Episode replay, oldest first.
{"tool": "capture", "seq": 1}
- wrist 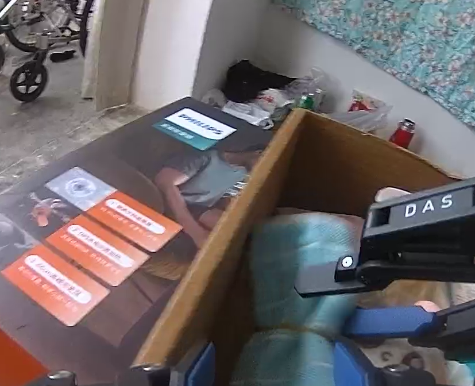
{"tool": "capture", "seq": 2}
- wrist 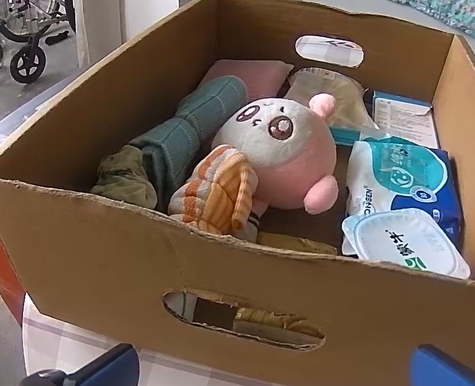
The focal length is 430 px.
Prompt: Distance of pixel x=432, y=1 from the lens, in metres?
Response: 1.67 metres

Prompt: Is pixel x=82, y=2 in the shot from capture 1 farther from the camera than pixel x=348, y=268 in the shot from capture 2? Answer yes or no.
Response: yes

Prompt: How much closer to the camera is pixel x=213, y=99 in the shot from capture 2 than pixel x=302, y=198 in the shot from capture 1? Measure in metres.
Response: 0.06 metres

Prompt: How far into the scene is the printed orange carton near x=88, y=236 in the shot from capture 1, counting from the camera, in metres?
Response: 0.45 metres

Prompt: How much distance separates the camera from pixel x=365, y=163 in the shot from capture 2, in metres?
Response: 0.32 metres

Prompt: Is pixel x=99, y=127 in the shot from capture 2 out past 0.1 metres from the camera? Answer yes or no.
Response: yes

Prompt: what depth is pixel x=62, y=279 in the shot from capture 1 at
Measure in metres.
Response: 0.39 metres

